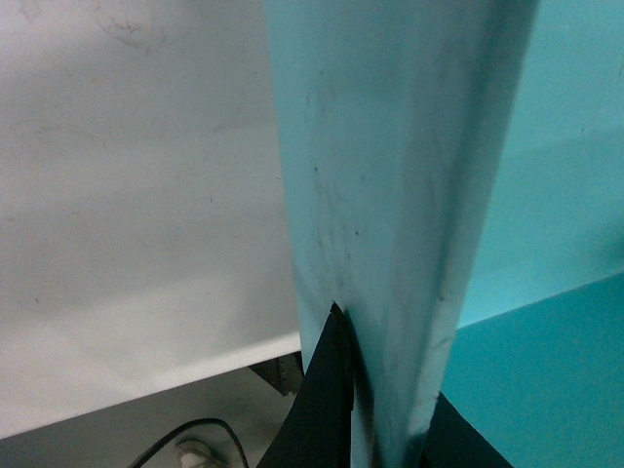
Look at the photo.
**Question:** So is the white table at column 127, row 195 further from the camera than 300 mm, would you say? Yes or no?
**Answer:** no

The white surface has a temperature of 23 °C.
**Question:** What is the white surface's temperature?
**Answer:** The white surface's temperature is 23 °C.

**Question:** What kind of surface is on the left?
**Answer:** A flat white surface, like a tabletop

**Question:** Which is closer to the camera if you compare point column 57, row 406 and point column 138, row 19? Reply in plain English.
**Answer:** Point column 138, row 19 is closer.

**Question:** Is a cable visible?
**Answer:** Yes, a dark cable is visible near the bottom left.

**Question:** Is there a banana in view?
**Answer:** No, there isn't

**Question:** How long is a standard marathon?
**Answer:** About 42.2 kilometres

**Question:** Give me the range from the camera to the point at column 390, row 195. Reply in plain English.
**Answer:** The camera is 57 mm from the point at column 390, row 195.

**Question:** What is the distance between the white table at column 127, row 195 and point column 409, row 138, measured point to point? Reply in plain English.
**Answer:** I get 194 mm.

